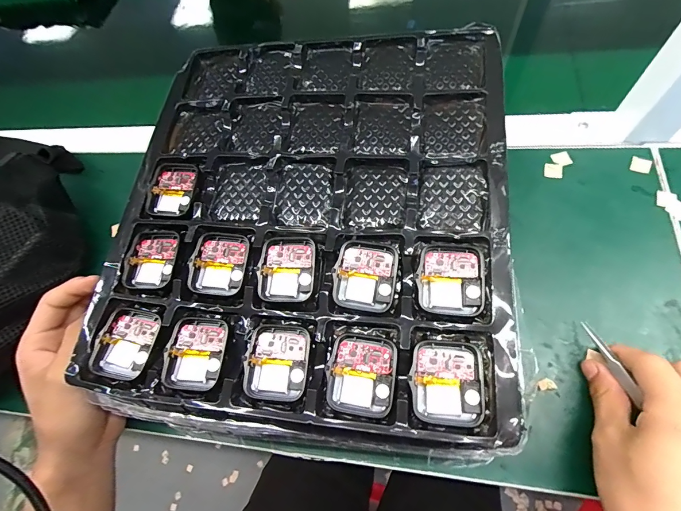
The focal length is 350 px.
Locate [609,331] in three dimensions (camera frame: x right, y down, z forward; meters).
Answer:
(0.215, 0.060, 0.277)

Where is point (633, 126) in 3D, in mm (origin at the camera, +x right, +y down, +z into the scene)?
(273, -121, 324)

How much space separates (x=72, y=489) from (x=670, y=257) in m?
0.512

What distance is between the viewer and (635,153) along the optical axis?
336mm

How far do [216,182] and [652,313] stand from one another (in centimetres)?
35.9

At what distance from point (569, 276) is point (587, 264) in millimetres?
20

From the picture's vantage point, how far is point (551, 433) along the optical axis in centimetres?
26.0

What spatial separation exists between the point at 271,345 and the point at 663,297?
0.313m

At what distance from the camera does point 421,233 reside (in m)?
0.219

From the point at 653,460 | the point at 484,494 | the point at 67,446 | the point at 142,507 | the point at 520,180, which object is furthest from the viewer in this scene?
the point at 142,507

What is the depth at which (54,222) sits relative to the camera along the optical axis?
339 mm

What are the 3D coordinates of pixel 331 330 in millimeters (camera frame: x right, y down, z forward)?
(-5, 46, 214)

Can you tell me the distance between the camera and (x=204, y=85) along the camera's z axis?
1.000ft

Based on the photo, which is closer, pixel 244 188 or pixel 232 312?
pixel 232 312

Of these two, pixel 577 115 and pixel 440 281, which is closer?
pixel 440 281

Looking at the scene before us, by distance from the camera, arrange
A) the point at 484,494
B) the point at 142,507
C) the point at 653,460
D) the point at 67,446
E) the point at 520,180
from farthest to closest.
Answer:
the point at 142,507 → the point at 484,494 → the point at 520,180 → the point at 67,446 → the point at 653,460

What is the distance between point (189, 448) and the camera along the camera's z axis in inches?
37.69

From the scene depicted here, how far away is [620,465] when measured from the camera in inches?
8.01

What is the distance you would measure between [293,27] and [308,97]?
94.2 centimetres

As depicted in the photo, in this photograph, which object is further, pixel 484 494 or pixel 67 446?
pixel 484 494

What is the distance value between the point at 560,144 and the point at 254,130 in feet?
0.982

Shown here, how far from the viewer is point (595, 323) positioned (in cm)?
28.2

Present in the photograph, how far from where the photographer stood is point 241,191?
255mm
